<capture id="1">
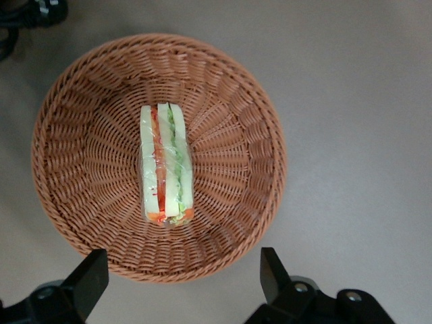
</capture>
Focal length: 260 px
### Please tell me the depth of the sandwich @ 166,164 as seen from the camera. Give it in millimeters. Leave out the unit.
293

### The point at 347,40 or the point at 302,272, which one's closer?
point at 347,40

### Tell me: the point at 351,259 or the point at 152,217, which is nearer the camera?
point at 152,217

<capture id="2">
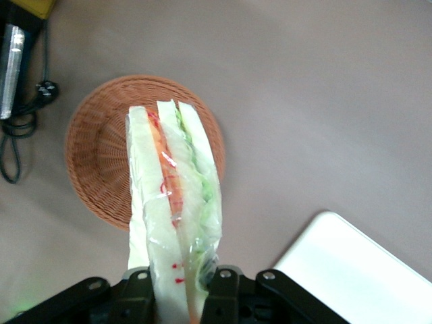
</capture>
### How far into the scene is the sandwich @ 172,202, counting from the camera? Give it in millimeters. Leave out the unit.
124

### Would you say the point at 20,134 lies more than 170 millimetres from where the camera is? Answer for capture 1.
yes

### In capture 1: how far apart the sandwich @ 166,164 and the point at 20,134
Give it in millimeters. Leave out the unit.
218

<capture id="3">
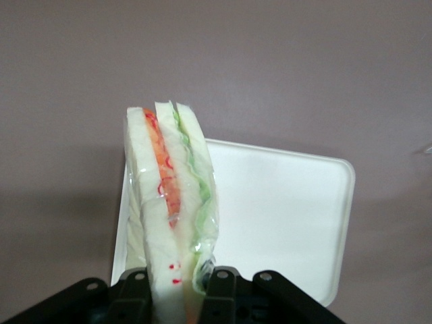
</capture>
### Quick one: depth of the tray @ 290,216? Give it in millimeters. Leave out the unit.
442

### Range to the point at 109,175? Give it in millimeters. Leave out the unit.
372

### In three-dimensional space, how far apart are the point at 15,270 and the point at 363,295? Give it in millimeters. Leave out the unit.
570

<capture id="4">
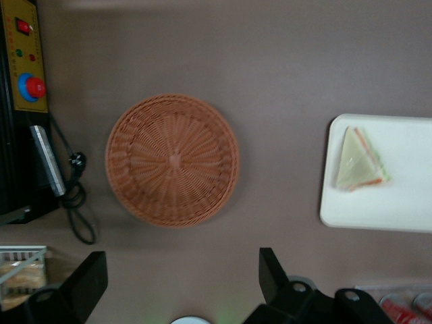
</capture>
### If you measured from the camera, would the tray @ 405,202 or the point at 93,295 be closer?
point at 93,295

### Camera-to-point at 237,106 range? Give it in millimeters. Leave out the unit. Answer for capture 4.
608

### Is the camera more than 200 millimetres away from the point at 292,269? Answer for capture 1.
yes

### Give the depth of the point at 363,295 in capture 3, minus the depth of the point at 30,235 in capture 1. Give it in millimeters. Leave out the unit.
114

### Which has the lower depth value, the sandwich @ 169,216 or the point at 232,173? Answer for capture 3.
sandwich @ 169,216

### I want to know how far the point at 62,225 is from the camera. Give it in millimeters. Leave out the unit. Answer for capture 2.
559

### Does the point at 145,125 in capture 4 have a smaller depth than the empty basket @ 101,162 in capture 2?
no

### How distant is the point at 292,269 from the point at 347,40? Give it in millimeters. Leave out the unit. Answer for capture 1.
318

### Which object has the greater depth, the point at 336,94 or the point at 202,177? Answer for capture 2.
point at 336,94

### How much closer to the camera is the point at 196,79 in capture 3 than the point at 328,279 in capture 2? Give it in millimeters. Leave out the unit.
164

